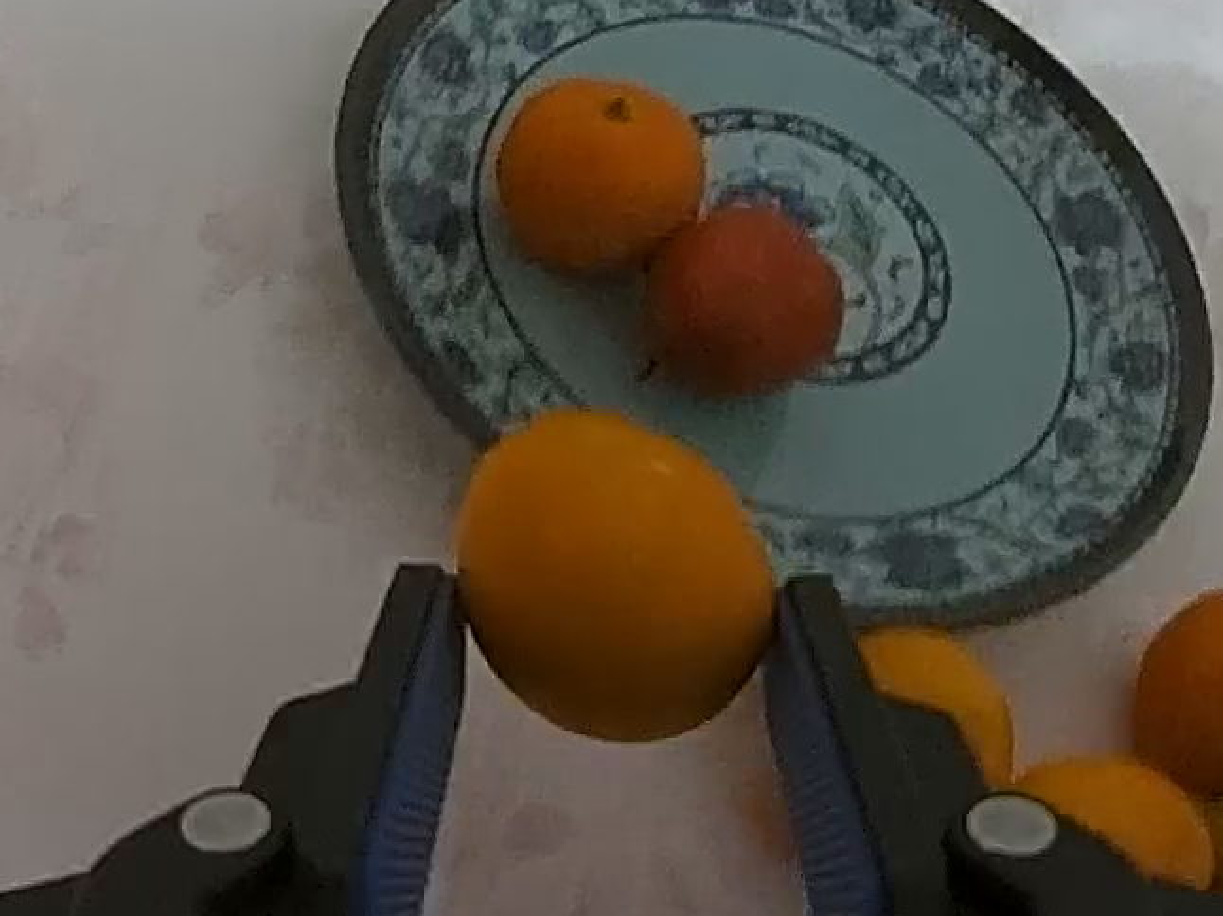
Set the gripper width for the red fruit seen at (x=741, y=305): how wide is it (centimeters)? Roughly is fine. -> 3 centimeters
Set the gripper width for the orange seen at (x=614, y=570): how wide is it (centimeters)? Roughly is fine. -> 3 centimeters
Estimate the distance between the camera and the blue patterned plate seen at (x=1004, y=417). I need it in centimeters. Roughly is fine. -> 21 centimeters
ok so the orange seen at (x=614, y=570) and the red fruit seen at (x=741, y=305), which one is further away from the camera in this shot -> The red fruit
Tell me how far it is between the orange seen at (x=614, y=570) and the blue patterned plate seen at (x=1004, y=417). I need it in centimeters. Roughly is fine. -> 12 centimeters
